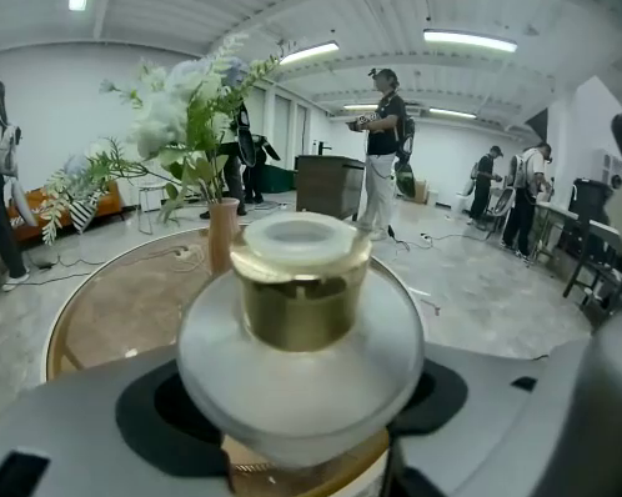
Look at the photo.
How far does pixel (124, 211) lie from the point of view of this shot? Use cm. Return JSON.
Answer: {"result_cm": 195.6}
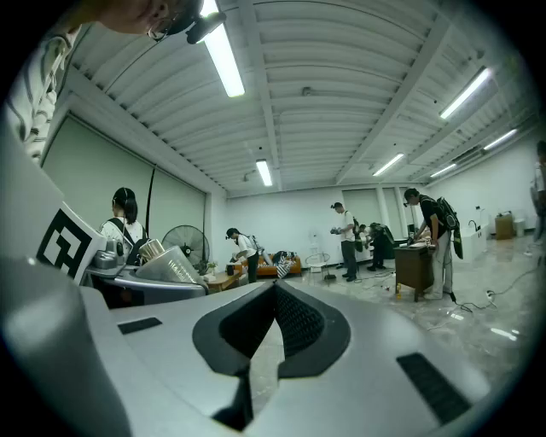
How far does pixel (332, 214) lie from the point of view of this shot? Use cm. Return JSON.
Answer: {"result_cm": 383.3}
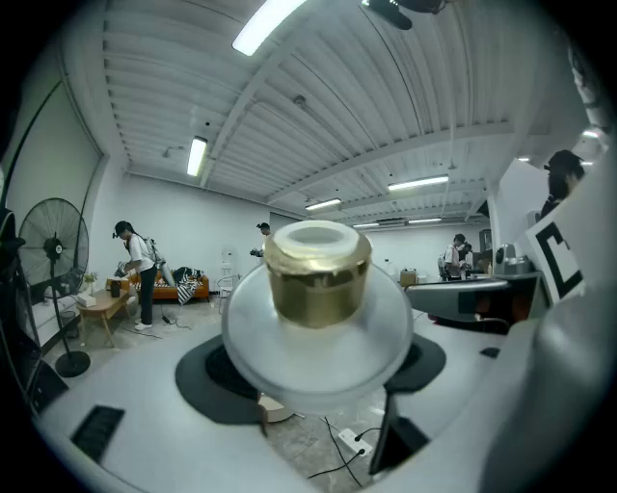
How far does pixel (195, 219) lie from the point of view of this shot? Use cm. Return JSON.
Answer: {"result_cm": 280.0}
